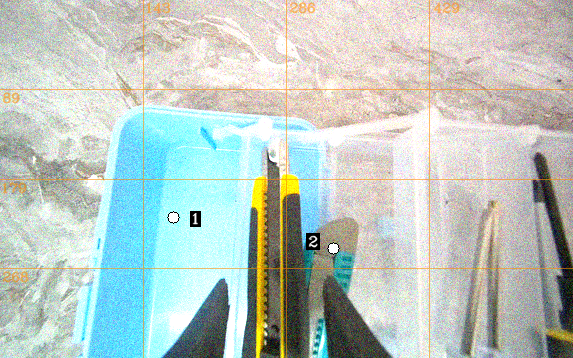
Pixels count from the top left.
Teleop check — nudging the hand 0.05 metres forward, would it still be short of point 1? yes
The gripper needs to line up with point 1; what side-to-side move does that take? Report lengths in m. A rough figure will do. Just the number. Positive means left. 0.10
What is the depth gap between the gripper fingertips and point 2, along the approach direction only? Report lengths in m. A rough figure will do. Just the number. 0.03
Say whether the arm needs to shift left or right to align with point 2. right
